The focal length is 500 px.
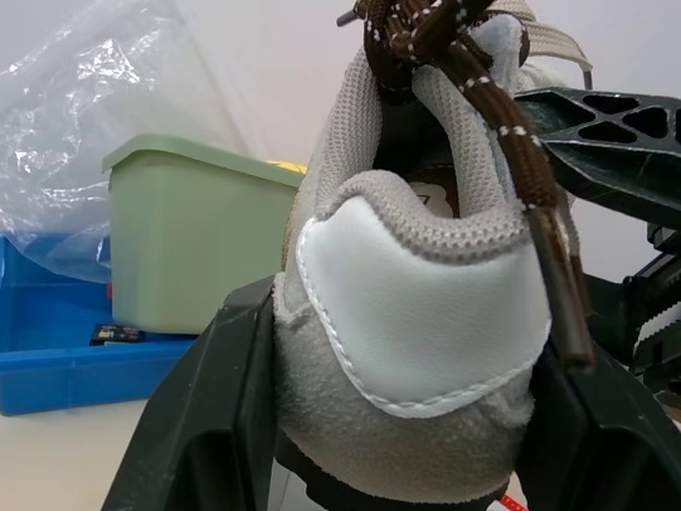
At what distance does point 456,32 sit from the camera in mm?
70

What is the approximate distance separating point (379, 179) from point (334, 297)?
0.060ft

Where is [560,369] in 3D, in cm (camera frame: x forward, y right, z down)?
(6.6, 3.0, 1.5)

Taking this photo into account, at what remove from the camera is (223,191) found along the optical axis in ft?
1.374

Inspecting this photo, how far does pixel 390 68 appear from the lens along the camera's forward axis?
8.5cm

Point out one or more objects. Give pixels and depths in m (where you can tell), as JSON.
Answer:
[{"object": "blue tray", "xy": [44, 344]}, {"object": "green bin", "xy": [195, 235], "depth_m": 0.405}, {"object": "crumpled clear plastic bag", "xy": [77, 131]}]

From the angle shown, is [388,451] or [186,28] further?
[186,28]

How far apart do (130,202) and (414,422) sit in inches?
15.40

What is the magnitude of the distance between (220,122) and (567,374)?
57.0 centimetres

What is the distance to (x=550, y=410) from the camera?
0.218ft

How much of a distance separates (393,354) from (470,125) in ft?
0.118

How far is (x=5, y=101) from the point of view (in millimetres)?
471

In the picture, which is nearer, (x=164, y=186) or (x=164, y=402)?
(x=164, y=402)

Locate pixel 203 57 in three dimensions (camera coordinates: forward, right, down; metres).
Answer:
(0.557, -0.154, -0.222)

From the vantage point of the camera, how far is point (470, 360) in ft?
0.215

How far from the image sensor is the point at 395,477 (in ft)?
0.240

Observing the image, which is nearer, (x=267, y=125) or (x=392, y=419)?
(x=392, y=419)

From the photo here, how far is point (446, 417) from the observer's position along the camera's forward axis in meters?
0.067
